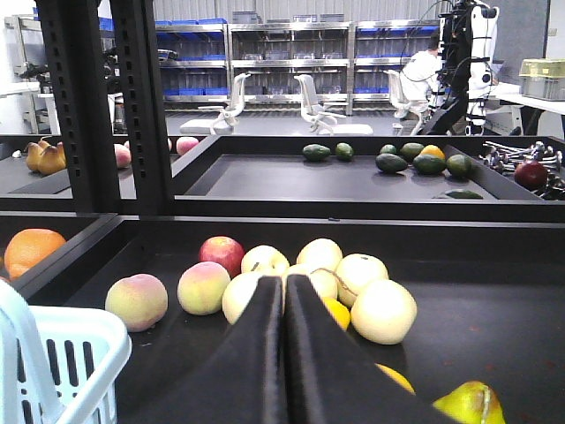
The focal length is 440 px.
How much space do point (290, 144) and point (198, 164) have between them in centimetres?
41.7

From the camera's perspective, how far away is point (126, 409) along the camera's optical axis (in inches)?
18.55

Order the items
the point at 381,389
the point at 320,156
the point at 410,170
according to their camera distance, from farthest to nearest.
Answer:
1. the point at 320,156
2. the point at 410,170
3. the point at 381,389

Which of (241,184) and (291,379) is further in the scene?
(241,184)

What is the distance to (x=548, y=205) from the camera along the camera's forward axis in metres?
0.832

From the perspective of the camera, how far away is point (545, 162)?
1252 mm

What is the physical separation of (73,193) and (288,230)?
422 millimetres

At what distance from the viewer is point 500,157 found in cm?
134.0

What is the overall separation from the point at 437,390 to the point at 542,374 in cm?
13.2

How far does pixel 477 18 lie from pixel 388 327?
2044 millimetres

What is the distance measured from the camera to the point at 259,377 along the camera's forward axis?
71 millimetres

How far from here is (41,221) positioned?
0.844 metres

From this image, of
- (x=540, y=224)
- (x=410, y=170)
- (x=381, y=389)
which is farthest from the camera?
(x=410, y=170)

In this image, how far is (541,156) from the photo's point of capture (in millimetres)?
1328

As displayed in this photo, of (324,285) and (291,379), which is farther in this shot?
(324,285)

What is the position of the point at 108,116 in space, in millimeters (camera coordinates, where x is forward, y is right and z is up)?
(865, -337, 163)

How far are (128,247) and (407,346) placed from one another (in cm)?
48.7

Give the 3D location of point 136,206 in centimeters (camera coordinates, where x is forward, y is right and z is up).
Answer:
(91.6, -29.9, -1.6)

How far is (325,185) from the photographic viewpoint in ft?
3.957

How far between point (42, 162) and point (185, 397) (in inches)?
57.42

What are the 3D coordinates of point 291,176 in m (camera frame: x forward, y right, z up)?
(1.294, 0.035, 0.067)

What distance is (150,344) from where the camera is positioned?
0.572 meters
